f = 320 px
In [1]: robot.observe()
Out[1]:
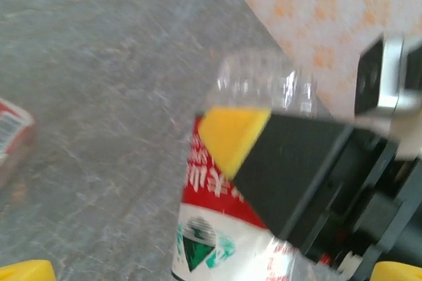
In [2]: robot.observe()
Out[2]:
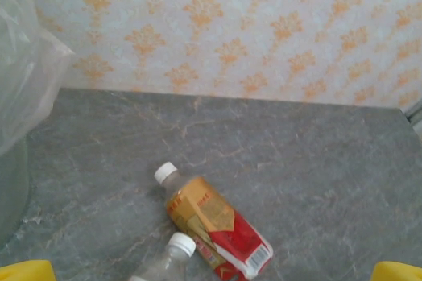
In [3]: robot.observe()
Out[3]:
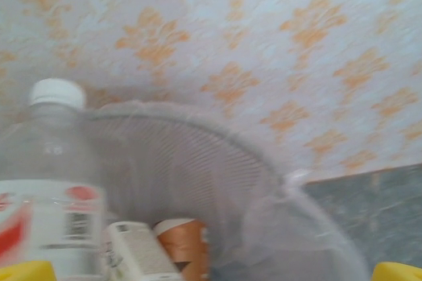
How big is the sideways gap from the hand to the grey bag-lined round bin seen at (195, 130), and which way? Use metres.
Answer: Left by 0.01 meters
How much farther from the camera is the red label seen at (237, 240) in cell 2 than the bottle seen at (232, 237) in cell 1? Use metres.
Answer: 0.22 meters
